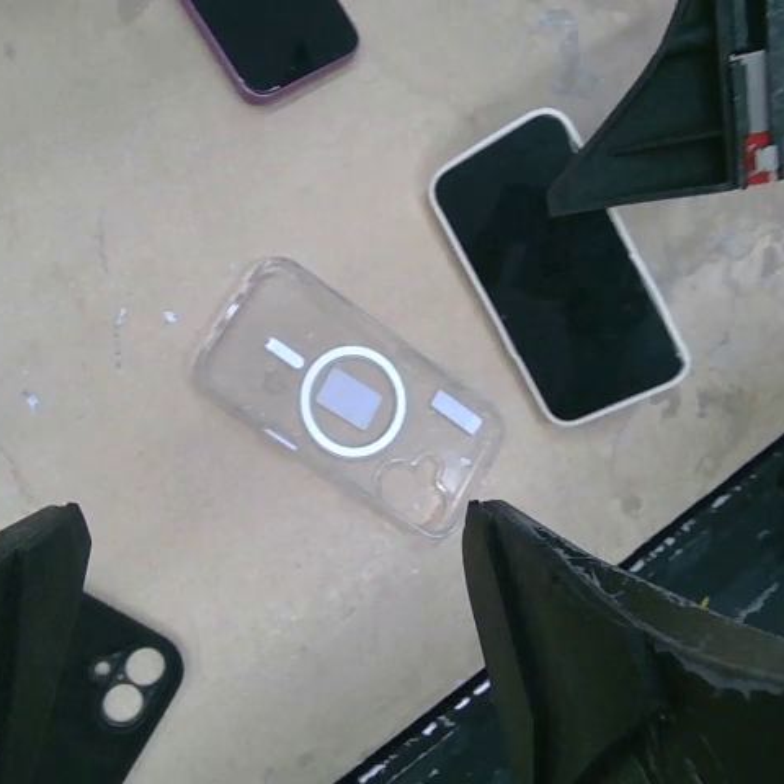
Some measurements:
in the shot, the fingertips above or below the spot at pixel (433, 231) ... below
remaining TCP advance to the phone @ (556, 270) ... 22.0 centimeters
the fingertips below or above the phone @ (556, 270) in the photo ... below
